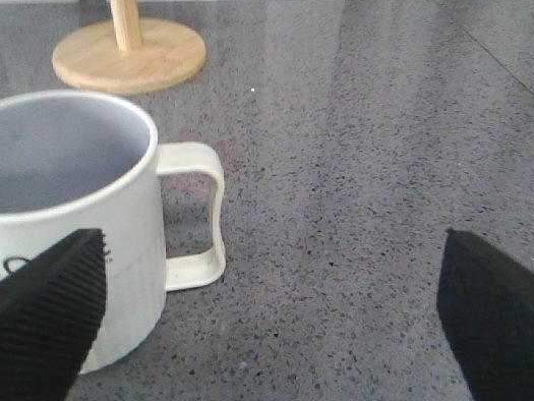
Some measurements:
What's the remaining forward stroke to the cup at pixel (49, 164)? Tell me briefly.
Roughly 4.5 in.
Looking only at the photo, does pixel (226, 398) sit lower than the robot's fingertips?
Yes.
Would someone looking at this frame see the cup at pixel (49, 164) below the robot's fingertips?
No.
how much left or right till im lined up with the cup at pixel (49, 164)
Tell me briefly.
I'd say 4.2 in left.
